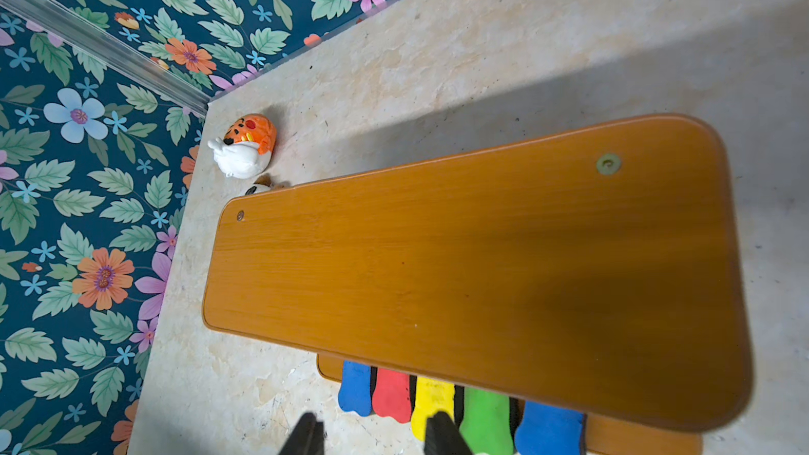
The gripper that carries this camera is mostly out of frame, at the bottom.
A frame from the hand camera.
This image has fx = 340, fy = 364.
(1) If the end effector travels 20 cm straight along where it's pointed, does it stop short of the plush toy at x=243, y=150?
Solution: yes
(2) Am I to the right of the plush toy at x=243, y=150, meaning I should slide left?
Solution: yes
